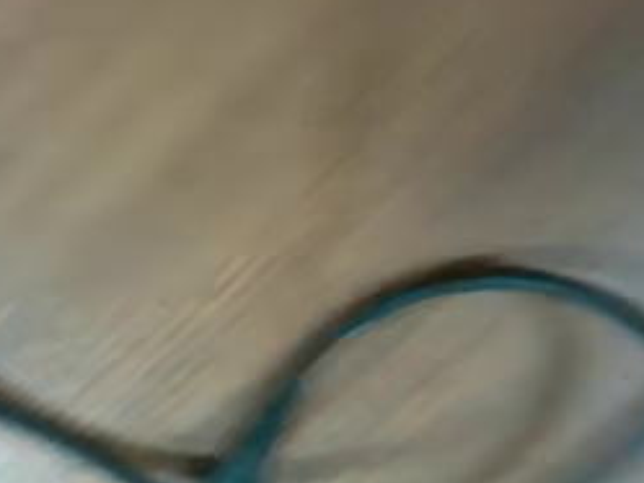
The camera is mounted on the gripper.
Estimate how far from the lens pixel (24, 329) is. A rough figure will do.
It's 20cm away.
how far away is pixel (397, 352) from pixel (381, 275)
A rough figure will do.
It's about 2cm.
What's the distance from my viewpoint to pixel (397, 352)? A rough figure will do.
The depth is 21cm.
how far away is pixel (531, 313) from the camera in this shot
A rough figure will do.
I'd say 21cm.
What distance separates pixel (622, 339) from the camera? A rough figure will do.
21cm from the camera.
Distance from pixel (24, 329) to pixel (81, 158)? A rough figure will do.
About 5cm, straight-line.
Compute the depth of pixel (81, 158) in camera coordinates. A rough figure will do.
Maybe 20cm.
